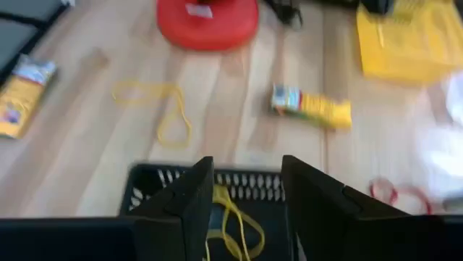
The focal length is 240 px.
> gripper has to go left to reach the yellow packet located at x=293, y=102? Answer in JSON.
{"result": false}
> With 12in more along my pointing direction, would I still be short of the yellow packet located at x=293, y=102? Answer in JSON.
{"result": false}
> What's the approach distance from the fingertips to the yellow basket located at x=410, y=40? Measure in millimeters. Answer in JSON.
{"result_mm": 292}
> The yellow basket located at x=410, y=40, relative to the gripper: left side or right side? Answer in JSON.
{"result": "right"}
